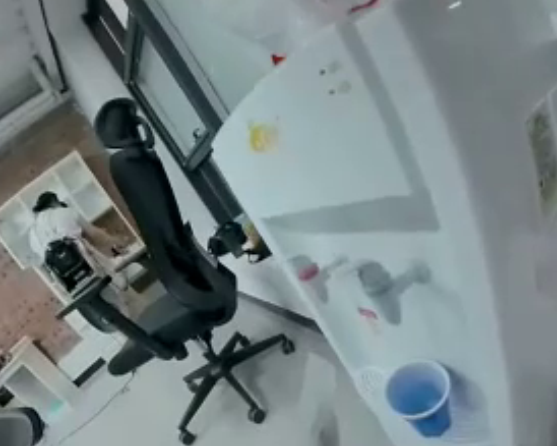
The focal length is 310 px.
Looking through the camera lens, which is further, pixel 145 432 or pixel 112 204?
pixel 112 204

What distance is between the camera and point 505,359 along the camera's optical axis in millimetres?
177

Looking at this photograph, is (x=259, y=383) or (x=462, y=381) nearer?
(x=462, y=381)

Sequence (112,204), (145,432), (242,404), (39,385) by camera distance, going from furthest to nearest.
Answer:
1. (112,204)
2. (39,385)
3. (145,432)
4. (242,404)

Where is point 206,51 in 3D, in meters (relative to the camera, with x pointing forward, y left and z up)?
(1.499, 0.348, 0.848)

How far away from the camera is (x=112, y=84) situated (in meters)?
2.38

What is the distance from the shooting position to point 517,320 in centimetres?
17.9

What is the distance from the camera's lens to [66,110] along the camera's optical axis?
3048mm

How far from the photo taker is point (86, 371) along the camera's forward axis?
2798 mm

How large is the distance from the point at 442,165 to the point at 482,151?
0.088 ft

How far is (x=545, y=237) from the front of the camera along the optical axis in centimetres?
20.0

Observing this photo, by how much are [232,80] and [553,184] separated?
1.49m

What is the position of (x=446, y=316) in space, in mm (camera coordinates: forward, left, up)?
(251, -155, -80)

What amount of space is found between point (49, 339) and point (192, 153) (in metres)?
2.52

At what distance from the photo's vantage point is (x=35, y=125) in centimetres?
290.5

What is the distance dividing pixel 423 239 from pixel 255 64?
1.26 metres

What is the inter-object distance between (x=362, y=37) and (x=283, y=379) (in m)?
1.30

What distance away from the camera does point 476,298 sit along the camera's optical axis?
17.7 centimetres

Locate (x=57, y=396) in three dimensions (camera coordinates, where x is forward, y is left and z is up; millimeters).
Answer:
(2278, 2162, -1502)

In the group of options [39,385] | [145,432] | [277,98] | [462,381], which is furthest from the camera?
[39,385]

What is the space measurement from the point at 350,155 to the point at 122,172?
0.92 m

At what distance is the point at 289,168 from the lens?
26.3cm

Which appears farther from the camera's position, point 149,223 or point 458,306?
point 149,223
